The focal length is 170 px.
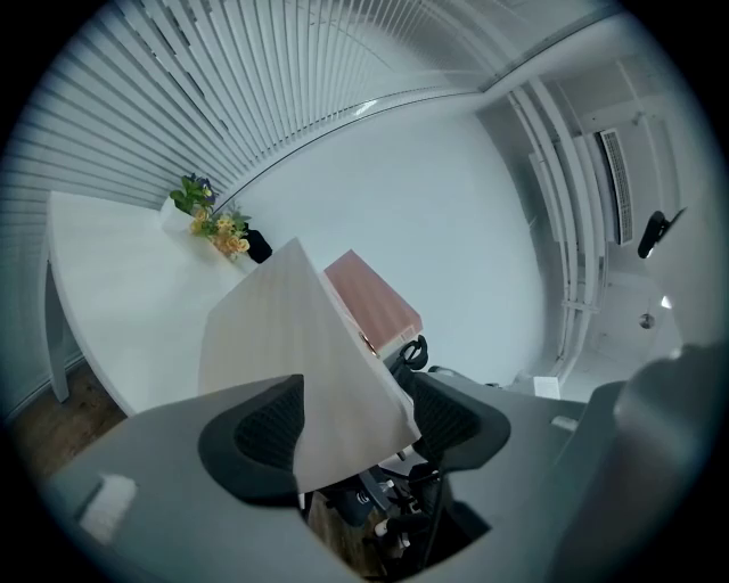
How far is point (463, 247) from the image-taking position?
1054 millimetres

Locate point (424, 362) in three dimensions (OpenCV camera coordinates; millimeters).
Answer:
(358, 456, 980)

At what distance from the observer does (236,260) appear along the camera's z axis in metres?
0.51

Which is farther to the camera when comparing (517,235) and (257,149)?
(517,235)

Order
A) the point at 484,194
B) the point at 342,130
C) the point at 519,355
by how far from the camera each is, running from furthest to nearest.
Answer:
1. the point at 519,355
2. the point at 484,194
3. the point at 342,130

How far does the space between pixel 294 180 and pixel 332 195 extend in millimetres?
198

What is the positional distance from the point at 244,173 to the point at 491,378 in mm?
2416

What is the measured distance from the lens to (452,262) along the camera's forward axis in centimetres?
105.1

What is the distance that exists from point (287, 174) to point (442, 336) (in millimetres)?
1304

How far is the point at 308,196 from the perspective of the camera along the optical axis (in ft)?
2.52

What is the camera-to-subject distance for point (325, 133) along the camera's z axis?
489mm

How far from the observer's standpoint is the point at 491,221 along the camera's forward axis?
1.09 meters

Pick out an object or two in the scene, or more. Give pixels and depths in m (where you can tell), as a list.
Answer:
- folder [300, 341]
- box [370, 300]: 0.300 m

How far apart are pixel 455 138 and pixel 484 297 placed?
1.21 m

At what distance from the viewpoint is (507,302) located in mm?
1288

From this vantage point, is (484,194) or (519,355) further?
(519,355)

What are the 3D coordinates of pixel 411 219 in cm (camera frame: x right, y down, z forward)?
(26.1, -40.1, 92.9)

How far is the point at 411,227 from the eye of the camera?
3.076 feet
